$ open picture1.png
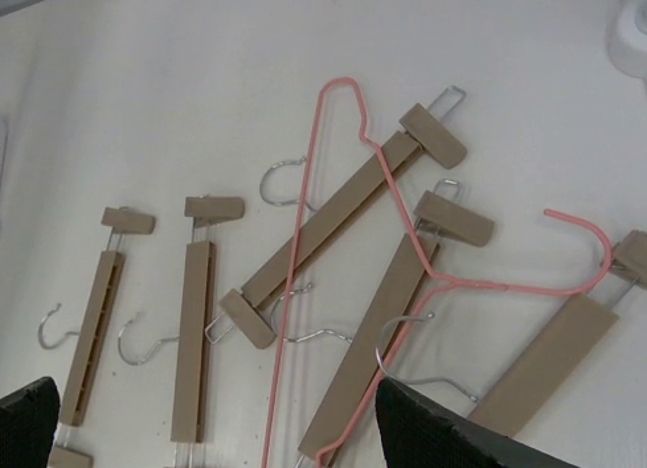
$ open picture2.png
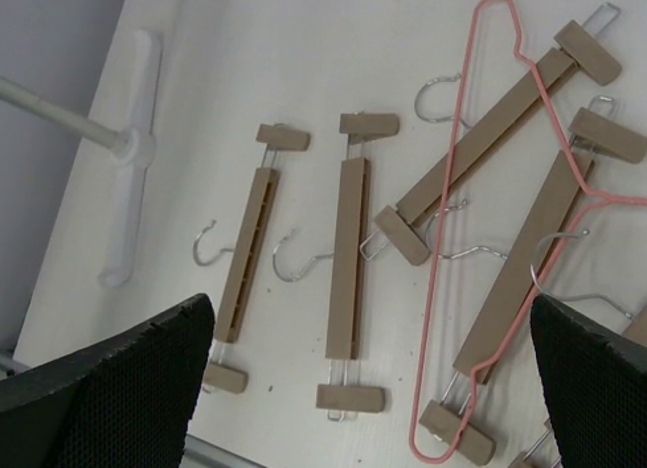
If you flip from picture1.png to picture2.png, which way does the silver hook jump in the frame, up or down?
up
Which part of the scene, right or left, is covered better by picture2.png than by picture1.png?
left
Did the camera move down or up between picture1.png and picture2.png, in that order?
down
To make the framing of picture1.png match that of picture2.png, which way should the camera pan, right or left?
left
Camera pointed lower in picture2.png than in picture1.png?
yes
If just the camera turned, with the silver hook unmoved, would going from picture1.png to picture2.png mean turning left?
yes
